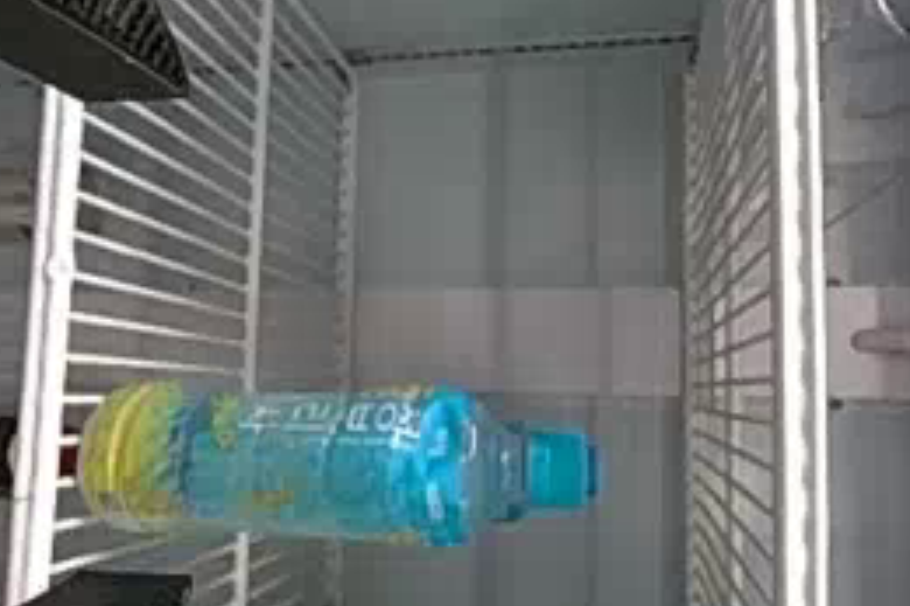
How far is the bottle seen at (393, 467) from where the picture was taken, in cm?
about 28.2 centimeters
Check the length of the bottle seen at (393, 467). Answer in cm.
about 20.8 centimeters
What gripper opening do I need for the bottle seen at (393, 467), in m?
about 0.056 meters
